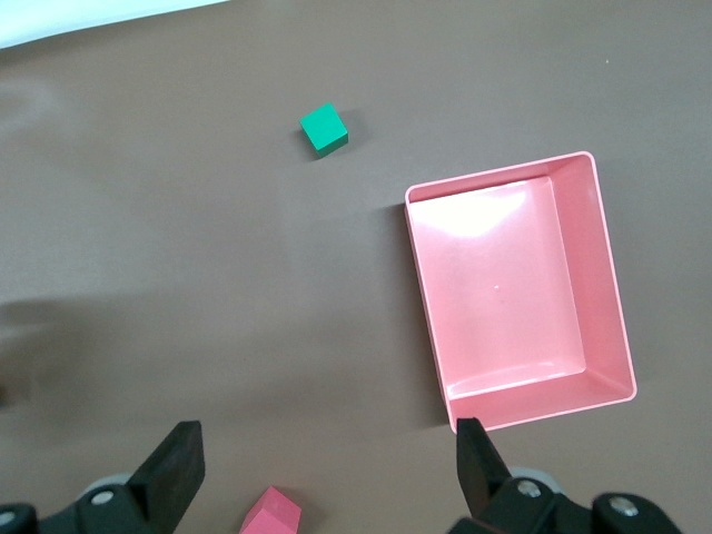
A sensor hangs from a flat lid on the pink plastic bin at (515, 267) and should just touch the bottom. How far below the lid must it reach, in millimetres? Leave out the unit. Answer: 90
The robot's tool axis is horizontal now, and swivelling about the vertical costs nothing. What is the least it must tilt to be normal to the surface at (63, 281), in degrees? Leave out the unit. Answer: 90
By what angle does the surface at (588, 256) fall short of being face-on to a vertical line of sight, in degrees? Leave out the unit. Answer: 84
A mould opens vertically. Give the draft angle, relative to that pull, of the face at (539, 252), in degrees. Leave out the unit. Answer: 90
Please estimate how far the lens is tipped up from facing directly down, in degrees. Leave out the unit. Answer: 1
